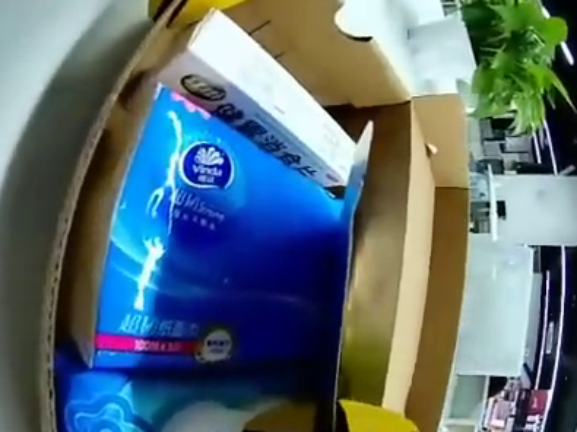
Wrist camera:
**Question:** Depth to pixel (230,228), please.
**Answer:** 11.7 cm

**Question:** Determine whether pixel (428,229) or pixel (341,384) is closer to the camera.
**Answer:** pixel (341,384)

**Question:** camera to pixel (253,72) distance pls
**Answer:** 12.3 cm

